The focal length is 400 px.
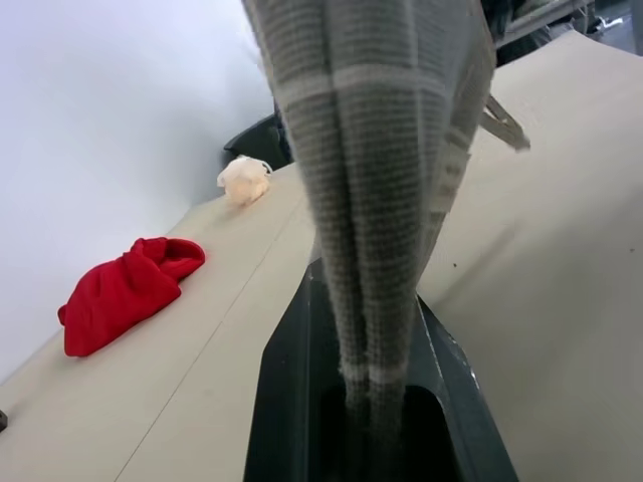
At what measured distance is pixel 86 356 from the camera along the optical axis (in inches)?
18.40

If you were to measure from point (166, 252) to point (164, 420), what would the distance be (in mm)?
280

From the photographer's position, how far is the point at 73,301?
1.481 ft

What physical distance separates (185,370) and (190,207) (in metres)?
0.610

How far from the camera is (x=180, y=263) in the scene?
493 mm

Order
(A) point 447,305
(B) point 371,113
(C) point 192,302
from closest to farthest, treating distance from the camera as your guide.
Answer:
(B) point 371,113 → (A) point 447,305 → (C) point 192,302

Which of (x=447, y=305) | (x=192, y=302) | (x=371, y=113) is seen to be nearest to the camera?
(x=371, y=113)

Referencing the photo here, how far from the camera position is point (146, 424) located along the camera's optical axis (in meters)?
0.273

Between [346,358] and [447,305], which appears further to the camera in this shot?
[447,305]

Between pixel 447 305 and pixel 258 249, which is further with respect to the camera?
pixel 258 249

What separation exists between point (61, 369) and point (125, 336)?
114mm

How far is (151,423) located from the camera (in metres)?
0.272

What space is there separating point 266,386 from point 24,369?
25.72 inches

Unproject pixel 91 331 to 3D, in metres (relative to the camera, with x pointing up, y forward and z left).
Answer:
(-0.100, 0.443, 0.258)

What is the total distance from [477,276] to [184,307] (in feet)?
1.045

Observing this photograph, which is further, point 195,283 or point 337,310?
point 195,283

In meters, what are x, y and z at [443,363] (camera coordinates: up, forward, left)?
(-0.019, 0.064, -0.020)

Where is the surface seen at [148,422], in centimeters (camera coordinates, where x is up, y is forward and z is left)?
(-12.6, 27.5, 12.1)

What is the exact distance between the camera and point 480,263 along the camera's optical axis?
0.754 ft

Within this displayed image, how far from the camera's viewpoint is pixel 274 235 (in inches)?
18.64

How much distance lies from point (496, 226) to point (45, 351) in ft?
2.045

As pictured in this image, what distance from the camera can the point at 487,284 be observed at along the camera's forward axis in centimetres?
21.1

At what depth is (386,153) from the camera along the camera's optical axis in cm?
5.3
